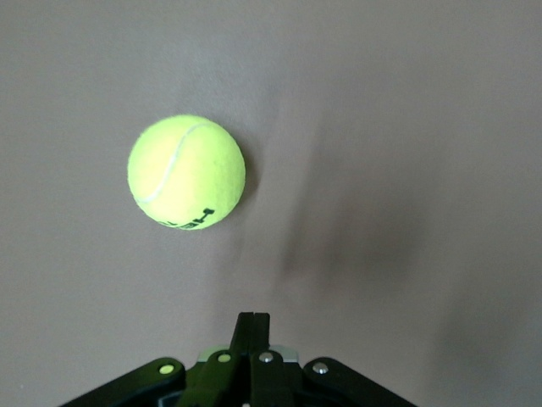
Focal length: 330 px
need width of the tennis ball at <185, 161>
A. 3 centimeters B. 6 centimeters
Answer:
B
